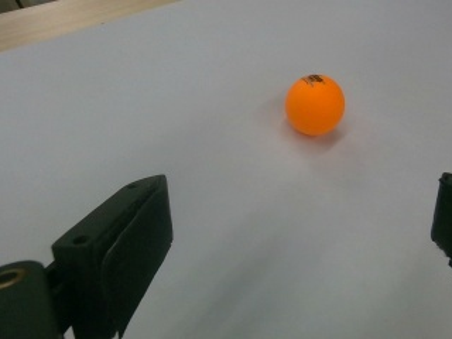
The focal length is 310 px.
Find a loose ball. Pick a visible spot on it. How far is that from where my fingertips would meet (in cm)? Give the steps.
Where the fingertips would meet: pixel (297, 189), depth ≈ 11.4 cm
Loose ball: pixel (315, 105), depth ≈ 19.2 cm
Ahead = object depth - fingertip depth = 19.2 - 11.4 = 7.8 cm
Right of the fingertips ≈ 1.8 cm
Down from the fingertips ≈ -4.8 cm
Total distance = √(ahead² + right² + down²) = √(7.8² + 1.8² + (-4.8)²) = 9.3 cm
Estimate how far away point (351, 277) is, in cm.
16.3
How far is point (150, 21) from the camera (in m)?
0.282
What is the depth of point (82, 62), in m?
0.240
